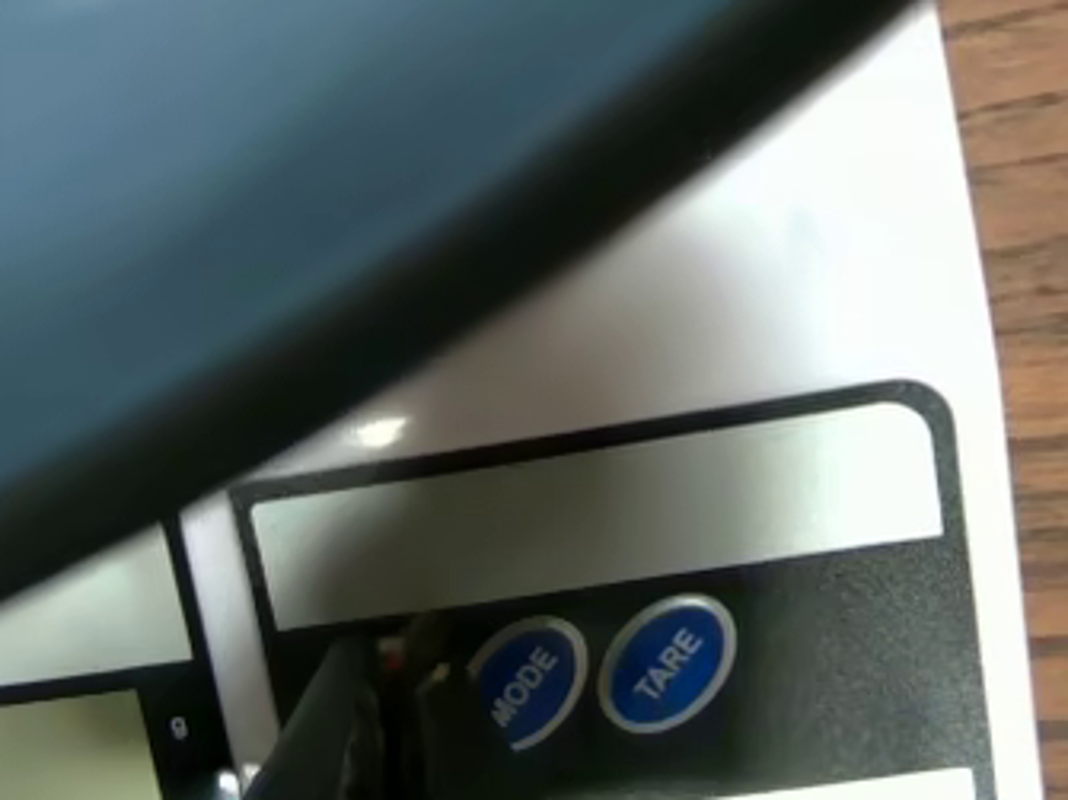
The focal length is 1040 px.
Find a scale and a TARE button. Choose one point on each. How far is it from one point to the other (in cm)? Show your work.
Scale: pixel (677, 486), depth ≈ 9.8 cm
TARE button: pixel (671, 654), depth ≈ 10.1 cm
Gap across the image ≈ 1.7 cm
Depth gap = 10.1 − 9.8 = 0.3 cm
Distance = √(gap across the image² + depth gap²) = √(1.7² + 0.3²) = 1.7 cm
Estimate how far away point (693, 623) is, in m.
0.100
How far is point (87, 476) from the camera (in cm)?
10.8
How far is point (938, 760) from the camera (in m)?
0.100
